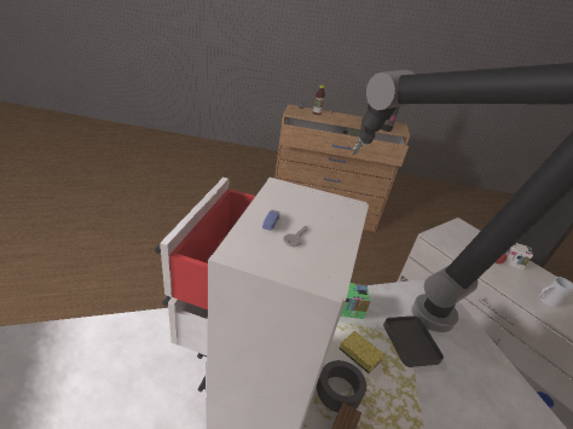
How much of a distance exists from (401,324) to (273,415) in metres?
0.581

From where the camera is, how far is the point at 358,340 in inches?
38.52

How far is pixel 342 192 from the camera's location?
2757 mm

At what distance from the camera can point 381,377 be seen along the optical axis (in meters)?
0.928

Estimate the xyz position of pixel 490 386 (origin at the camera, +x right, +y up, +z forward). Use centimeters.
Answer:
(51.5, -44.0, 95.9)

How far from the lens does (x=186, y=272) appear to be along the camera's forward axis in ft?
1.719

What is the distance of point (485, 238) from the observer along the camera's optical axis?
0.917m

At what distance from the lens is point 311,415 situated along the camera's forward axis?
2.685 ft

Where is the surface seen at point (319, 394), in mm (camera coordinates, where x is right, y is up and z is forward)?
(77, -423, 851)

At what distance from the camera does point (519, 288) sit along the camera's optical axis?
158.0cm

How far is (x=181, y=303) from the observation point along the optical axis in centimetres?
59.8

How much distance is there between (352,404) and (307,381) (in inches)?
13.52

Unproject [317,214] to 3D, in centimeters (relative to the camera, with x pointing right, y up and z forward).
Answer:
(4.7, -0.2, 59.3)

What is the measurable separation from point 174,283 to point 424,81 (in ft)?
2.562

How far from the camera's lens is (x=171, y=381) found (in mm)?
832
